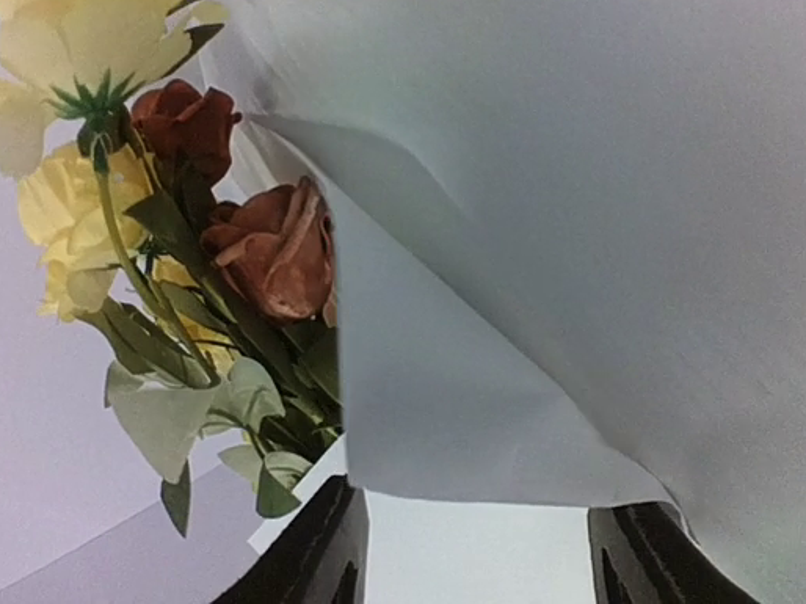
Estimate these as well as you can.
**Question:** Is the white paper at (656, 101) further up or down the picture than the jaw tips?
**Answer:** In the picture, the white paper at (656, 101) appears further up.

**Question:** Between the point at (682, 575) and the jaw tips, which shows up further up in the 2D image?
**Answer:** In the 2D image, the jaw tips appear further up.

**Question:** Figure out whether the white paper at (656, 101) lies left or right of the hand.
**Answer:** Relative to the gripper, the white paper at (656, 101) is on the right.

